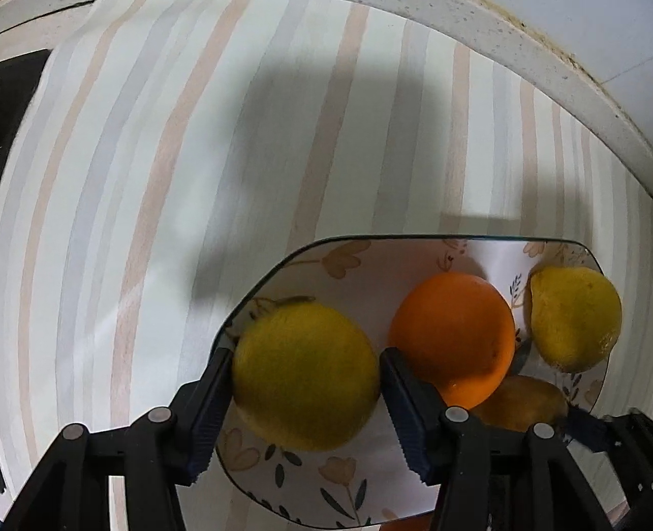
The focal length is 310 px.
(1) Depth estimate for the point at column 561, row 237, please. Give it in centimetres.
Solution: approximately 18.4 centimeters
(2) Estimate how far the point at column 447, row 56 lies from the point at column 363, row 409 in the physical scene. Give it in centimetres.
Solution: approximately 22.1 centimeters
(3) Estimate the distance from the camera to the point at column 363, row 409. Give it in centimetres.
Solution: approximately 9.5 centimeters
(4) Say the depth of the point at column 324, row 178. Give it in centimetres.
Solution: approximately 15.7 centimeters
(5) Need to know how much deeper the point at column 447, row 56 is than the point at column 420, row 408. Give it in centimetres.
Solution: approximately 9.0 centimeters
(6) Where along the depth axis is the point at column 432, row 124, counting from the camera (centimetres)?
Solution: approximately 16.8 centimeters
(7) Quick one: depth of the point at column 326, row 114 (centimetres)?
Solution: approximately 15.8 centimeters
